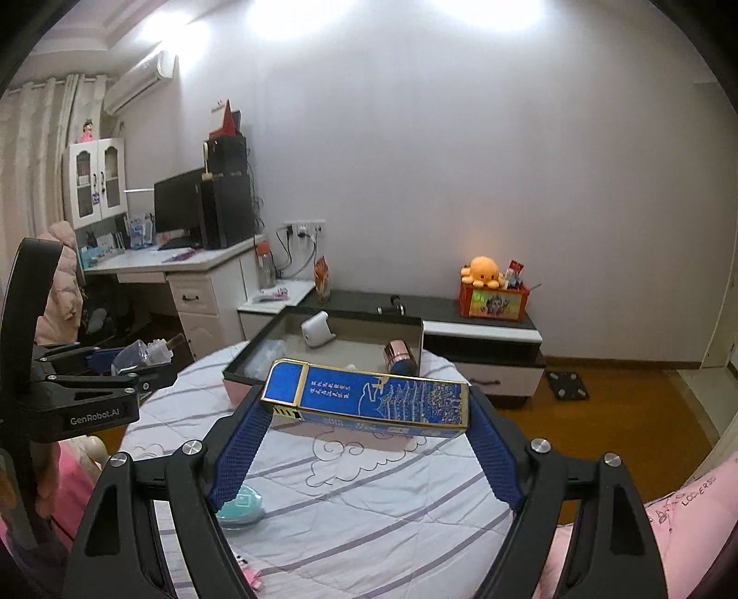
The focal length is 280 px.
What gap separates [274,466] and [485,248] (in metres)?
1.382

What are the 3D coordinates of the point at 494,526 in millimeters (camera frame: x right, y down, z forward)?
(138, 223, 215)

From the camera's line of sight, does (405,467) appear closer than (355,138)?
Yes

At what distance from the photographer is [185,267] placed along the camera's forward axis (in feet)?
3.612

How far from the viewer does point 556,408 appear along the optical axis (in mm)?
1197

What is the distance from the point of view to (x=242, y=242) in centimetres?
136.5

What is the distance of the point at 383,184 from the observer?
130.7 centimetres

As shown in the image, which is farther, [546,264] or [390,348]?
[546,264]

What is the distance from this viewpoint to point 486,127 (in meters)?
1.070

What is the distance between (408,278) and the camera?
149.5 centimetres

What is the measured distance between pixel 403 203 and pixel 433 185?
178mm

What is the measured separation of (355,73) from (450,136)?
59.3 centimetres

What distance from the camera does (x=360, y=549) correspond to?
0.677 ft

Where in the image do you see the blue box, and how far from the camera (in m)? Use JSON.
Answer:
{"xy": [369, 396], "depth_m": 0.104}

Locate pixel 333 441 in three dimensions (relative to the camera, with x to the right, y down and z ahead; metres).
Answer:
(-0.039, 0.161, 0.338)

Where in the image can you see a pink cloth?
[683, 512]

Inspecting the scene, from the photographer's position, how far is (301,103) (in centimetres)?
117.1

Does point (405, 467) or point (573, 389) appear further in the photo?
point (573, 389)

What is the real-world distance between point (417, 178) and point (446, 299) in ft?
2.129
